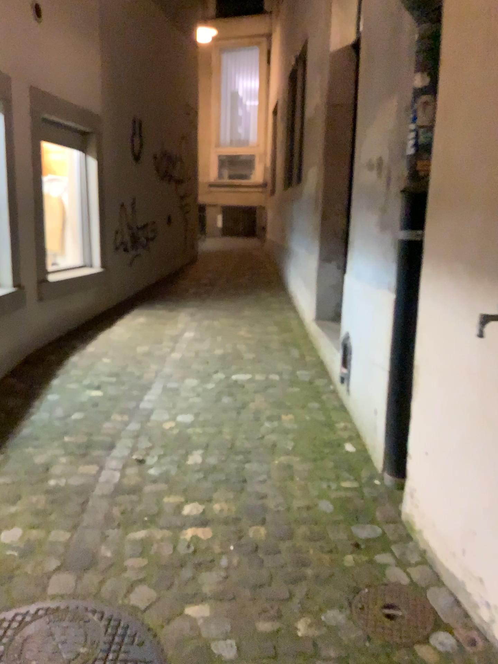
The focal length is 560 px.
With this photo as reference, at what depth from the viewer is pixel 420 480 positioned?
2004 mm

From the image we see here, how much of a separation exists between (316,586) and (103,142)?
406 centimetres

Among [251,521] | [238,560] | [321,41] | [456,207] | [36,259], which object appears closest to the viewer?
[456,207]

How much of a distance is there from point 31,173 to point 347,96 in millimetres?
2231

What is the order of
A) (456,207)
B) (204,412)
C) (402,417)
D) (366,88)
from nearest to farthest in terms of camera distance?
(456,207)
(402,417)
(366,88)
(204,412)

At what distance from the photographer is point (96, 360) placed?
380cm

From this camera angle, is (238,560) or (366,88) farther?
(366,88)

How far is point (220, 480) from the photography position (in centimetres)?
241

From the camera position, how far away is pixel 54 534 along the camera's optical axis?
2029mm

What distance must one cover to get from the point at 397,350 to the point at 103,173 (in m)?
3.34

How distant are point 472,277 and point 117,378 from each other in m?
2.41

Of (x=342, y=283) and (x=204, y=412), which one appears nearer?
(x=204, y=412)

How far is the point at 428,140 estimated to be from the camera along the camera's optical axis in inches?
79.8

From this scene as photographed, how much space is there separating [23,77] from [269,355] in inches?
94.6

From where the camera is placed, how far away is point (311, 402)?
323cm

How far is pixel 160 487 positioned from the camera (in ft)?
7.68

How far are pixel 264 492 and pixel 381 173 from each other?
1.51 meters

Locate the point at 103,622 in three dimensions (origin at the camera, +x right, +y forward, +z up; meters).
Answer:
(-0.43, 1.66, -0.88)

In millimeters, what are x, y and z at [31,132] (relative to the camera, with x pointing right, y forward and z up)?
(-1412, 3637, 1253)

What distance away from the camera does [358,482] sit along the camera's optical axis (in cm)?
239

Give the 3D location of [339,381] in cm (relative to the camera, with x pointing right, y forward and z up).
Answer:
(56, 341, -35)

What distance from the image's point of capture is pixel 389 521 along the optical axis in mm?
2135

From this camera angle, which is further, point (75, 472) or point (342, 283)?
point (342, 283)
